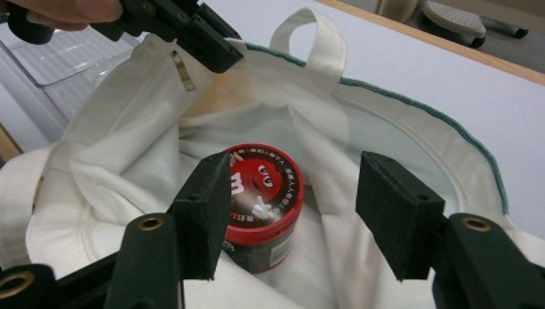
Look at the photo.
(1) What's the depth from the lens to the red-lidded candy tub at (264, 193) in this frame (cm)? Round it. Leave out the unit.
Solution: 16
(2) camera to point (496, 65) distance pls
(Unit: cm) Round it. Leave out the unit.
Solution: 42
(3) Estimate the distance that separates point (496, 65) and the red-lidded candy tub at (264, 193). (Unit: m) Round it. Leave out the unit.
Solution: 0.46
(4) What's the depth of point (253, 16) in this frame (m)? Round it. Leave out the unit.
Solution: 0.47
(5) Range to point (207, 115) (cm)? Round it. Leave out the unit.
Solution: 25
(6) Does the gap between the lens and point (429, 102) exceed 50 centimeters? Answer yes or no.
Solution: no
